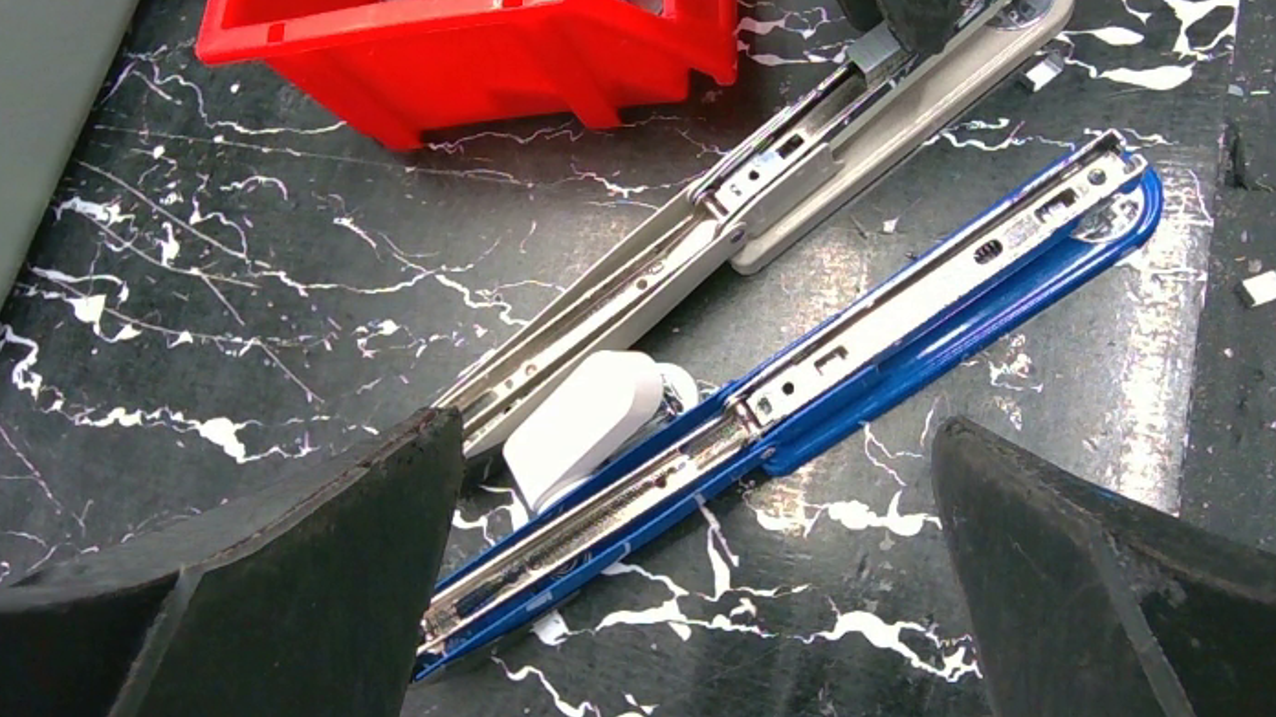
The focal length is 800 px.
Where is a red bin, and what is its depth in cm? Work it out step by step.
Location: (442, 61)
Endpoints: (204, 19), (736, 19)
Span in the image = 736 - 204 = 532 px
Real span: about 18.5 cm
Depth = focal length * real span / span in the image = 800 * 18.5 / 532 = 27.8 cm
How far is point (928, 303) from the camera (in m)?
0.232
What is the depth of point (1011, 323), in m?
0.247
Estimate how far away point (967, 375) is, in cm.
25.1
